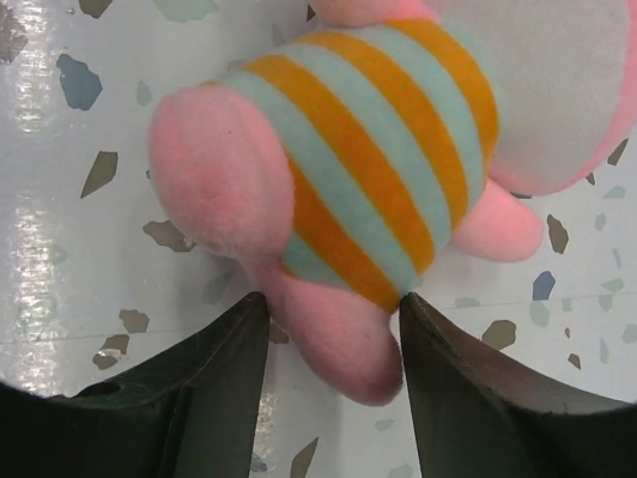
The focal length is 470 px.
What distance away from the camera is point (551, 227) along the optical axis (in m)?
0.219

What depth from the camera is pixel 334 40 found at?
0.389ft

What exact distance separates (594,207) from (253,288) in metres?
0.172

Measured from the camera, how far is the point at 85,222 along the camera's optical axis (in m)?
0.162

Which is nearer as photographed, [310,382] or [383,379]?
[383,379]

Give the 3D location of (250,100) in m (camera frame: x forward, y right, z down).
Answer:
(0.108, -0.015, -0.031)

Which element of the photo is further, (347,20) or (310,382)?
(310,382)

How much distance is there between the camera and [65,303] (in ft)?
0.525

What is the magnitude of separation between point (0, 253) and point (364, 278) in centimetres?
11.9

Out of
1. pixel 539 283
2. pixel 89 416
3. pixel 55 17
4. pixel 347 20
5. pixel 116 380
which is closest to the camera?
pixel 89 416

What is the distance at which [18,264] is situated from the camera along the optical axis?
156 millimetres

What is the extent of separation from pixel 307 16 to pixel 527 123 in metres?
0.097

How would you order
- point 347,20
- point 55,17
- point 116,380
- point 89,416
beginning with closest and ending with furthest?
1. point 89,416
2. point 116,380
3. point 347,20
4. point 55,17

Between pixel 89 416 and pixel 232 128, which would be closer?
pixel 89 416

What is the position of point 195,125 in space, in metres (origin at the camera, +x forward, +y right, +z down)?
(0.098, -0.025, -0.023)

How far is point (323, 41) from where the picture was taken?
0.119 metres

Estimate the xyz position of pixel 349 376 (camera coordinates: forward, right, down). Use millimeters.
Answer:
(125, 8, 37)

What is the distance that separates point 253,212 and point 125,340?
0.299 ft

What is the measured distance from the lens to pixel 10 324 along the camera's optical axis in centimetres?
15.6

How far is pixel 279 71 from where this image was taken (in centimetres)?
11.3

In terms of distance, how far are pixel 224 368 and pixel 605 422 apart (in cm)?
7.0

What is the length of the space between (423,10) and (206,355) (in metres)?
0.101

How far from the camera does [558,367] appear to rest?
0.221 m
